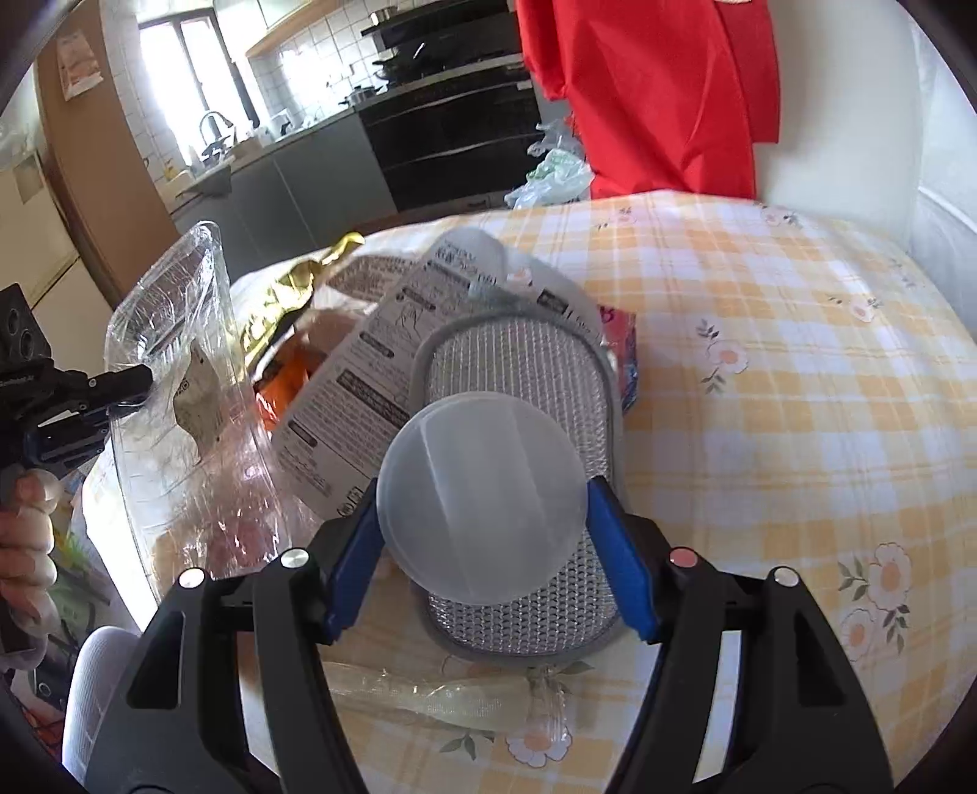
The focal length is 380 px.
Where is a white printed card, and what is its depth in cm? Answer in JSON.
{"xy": [365, 379], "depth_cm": 17.0}
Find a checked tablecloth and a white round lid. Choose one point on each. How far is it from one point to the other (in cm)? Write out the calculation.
Checked tablecloth: pixel (795, 367), depth ≈ 18.8 cm
White round lid: pixel (489, 439), depth ≈ 10.9 cm
Gap in the image plane ≈ 20.4 cm
Depth gap = 18.8 − 10.9 = 7.9 cm
Total distance = √(gap in the image plane² + depth gap²) = √(20.4² + 7.9²) = 21.9 cm
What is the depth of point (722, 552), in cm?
13.7
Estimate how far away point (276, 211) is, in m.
1.456
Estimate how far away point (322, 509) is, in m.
0.148
